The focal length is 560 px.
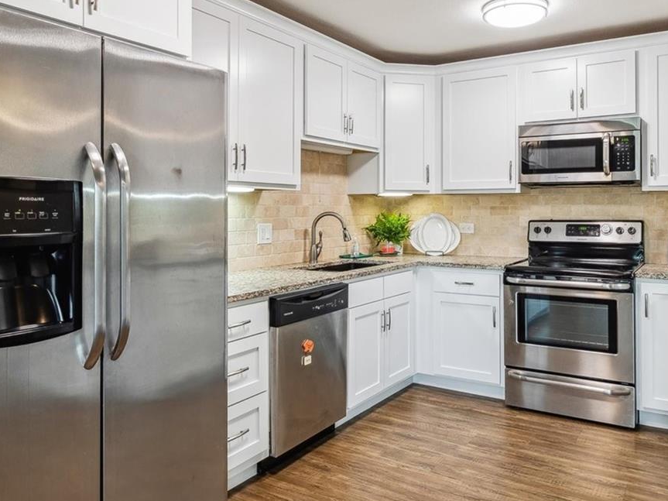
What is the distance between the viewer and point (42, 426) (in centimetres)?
164

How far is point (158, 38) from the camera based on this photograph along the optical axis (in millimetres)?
2165

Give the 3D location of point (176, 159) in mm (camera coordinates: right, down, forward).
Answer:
(-525, -314, 1931)

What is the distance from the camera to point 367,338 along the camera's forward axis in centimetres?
344

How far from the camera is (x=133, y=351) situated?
185 centimetres

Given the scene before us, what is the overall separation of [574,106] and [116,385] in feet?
10.5

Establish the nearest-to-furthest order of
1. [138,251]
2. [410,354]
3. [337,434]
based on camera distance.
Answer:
[138,251]
[337,434]
[410,354]

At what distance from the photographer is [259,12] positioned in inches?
116

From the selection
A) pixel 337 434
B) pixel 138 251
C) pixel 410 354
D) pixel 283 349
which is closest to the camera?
pixel 138 251

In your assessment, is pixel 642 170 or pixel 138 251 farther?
pixel 642 170

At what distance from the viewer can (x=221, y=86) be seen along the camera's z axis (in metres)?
2.08

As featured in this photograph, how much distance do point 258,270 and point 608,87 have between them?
2.52 meters

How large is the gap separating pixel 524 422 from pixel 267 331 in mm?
1730

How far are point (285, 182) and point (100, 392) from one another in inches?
66.7

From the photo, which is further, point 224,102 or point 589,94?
point 589,94

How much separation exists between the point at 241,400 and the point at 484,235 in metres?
2.49

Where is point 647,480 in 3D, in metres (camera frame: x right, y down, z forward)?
(1.48, 1.08, 2.60)

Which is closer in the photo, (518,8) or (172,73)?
(172,73)

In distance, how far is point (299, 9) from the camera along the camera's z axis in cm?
322

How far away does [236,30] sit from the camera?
9.29 ft

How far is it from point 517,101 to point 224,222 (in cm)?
256

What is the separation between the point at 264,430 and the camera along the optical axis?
2733mm

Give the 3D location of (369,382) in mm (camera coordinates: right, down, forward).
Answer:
(229, 795, 3484)
